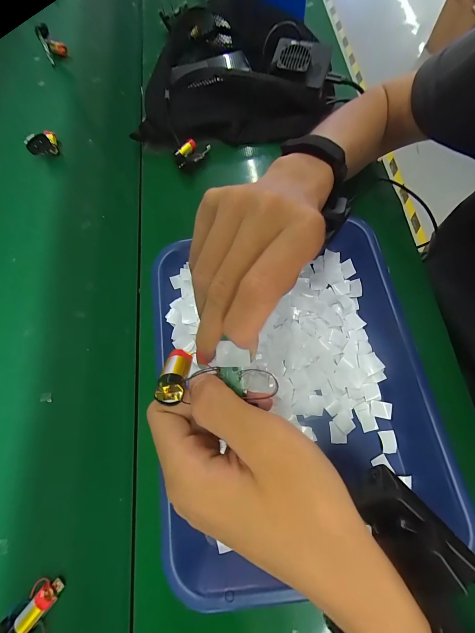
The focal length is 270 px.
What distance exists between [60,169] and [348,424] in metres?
0.565

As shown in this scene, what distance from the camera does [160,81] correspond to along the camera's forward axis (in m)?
0.364

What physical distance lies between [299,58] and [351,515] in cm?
48.9

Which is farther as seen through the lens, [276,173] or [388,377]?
[388,377]

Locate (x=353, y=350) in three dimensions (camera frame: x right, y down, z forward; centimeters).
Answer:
(12.2, 3.6, 28.2)

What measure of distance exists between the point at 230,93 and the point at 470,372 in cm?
45.8

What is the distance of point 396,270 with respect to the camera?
34.6cm

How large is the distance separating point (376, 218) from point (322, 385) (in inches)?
8.93

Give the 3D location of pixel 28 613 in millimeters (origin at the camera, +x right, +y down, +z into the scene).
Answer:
(-178, 253, 227)

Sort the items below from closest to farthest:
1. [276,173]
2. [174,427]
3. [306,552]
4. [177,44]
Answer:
[306,552] < [174,427] < [276,173] < [177,44]

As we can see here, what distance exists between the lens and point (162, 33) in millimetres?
507

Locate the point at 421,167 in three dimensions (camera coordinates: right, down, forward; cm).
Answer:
(34.8, -28.2, 50.3)

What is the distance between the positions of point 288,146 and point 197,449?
226 mm

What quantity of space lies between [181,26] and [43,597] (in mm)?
733

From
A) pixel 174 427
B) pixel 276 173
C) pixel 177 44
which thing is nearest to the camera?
pixel 174 427

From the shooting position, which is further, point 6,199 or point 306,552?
point 6,199

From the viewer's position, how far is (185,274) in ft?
1.052

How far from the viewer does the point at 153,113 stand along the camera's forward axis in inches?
14.47

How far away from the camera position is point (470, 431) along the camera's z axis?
0.928ft

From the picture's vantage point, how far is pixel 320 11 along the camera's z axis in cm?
52.9

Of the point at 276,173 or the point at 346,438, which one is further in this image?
the point at 346,438

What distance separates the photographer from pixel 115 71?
1.763 feet

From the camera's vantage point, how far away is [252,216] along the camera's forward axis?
133 mm
